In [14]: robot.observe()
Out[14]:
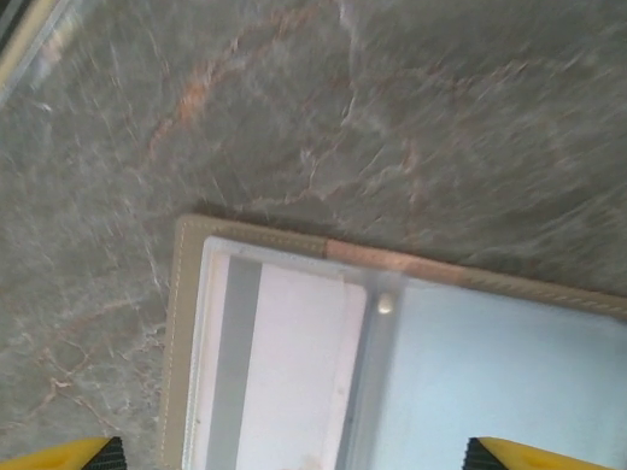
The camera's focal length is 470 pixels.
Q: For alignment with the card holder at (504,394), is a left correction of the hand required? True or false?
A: False
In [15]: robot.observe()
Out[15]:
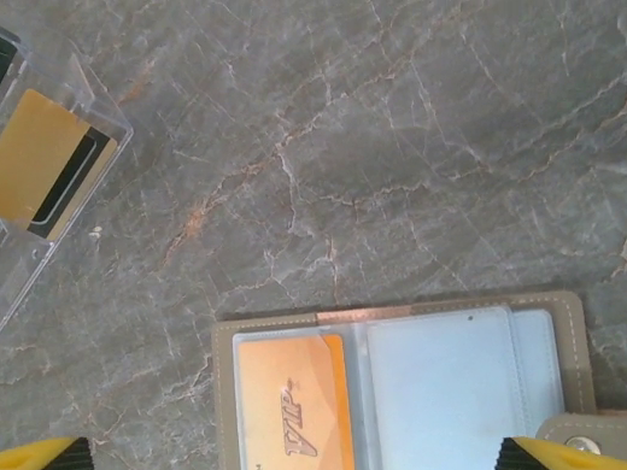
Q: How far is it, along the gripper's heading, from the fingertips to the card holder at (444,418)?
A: Approx. 67 millimetres.
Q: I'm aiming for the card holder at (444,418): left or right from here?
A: I'm going with right.
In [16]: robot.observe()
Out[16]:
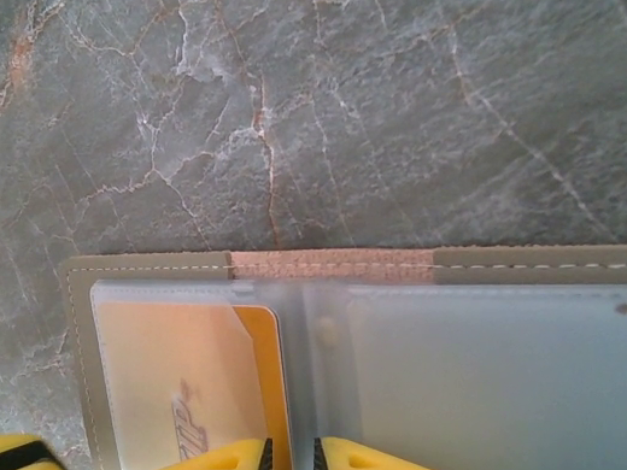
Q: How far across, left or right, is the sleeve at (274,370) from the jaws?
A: About 4 millimetres to the left.
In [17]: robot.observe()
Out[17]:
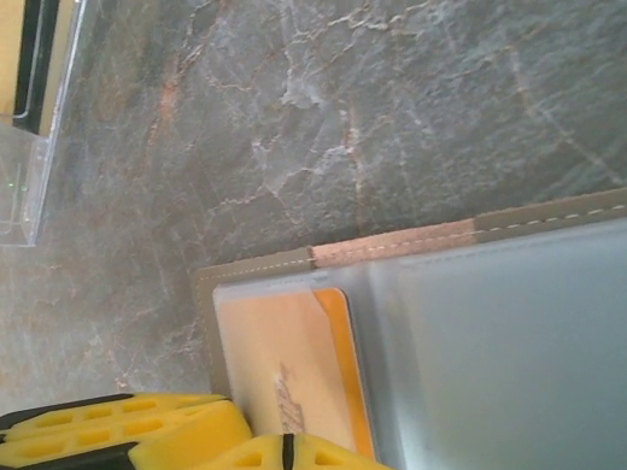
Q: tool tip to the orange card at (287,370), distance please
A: That's about 36 millimetres.
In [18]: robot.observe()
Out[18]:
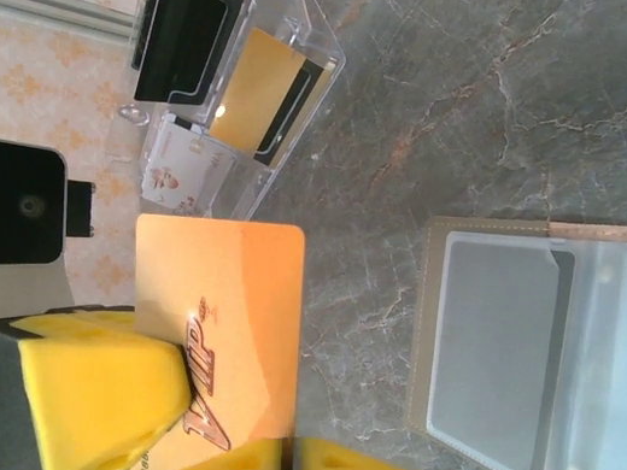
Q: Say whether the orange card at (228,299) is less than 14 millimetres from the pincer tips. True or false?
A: False
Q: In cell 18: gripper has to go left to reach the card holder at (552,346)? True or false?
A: False
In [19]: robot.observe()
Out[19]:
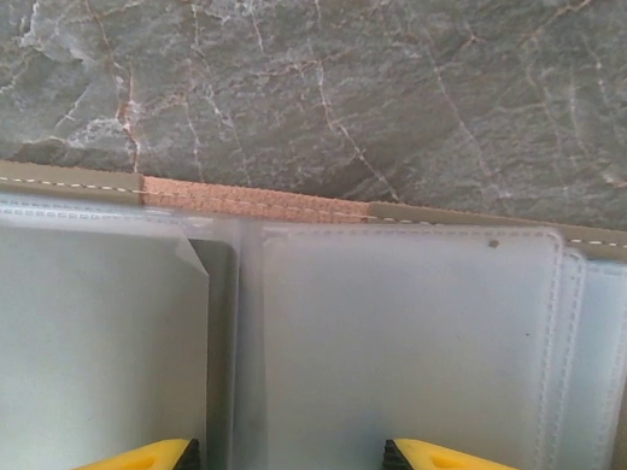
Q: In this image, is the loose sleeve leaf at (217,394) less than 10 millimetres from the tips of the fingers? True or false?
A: False
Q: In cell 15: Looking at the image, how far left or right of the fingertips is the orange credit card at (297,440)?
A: 2 millimetres to the right.
